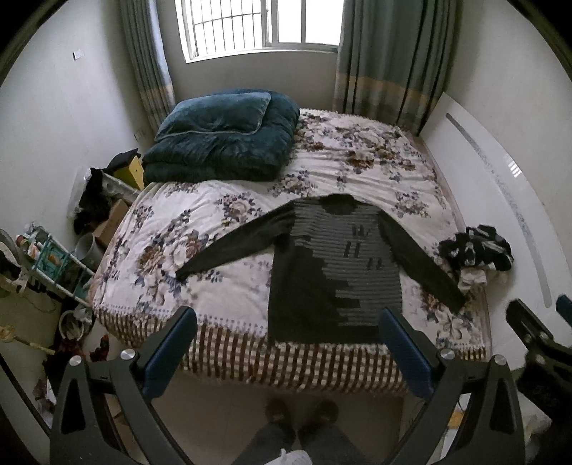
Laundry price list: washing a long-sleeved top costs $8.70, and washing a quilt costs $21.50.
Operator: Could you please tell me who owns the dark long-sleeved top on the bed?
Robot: I can't tell who owns it from the photo.
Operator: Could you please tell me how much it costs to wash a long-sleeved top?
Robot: Washing a long-sleeved top costs $8.70.
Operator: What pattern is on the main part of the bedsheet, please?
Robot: Dark flowers on a pale background
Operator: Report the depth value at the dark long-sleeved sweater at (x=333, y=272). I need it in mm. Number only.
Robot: 886
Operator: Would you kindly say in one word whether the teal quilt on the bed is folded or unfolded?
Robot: Folded
